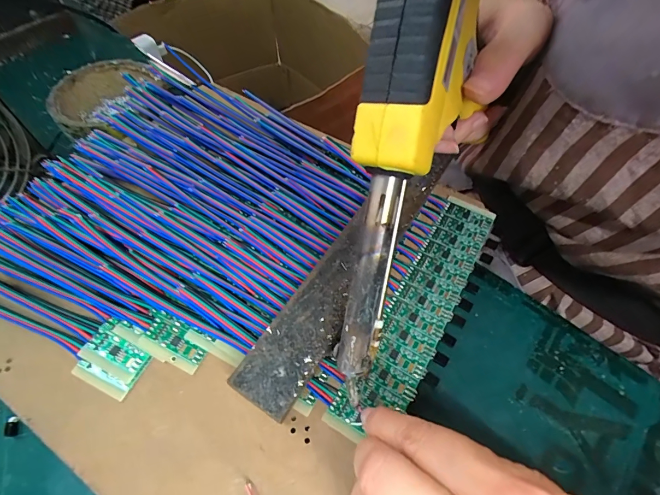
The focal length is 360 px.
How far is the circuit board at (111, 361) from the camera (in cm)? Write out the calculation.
Endpoints: (117, 321), (77, 377)
True size ≈ 3.5 cm
Size in pixels = √((117 - 77)² + (377 - 321)²) = 69 px
Depth = focal length × true size / size in pixels = 360 × 3.5 / 69 = 18.3 cm
